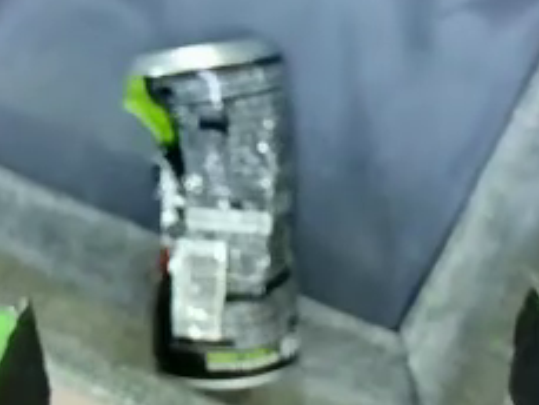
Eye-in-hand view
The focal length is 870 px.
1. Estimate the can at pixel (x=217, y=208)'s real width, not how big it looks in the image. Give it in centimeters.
approx. 4.3 cm
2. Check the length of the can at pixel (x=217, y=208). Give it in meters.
approx. 0.111 m
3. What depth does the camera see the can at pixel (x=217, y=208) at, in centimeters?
approx. 27.3 cm
